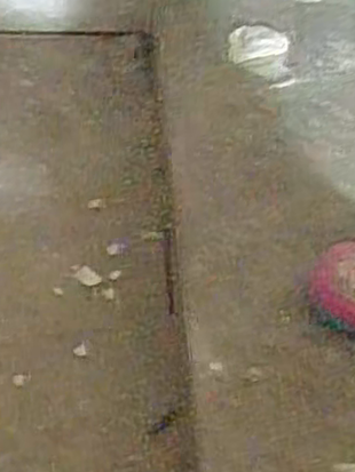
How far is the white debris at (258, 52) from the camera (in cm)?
78.0
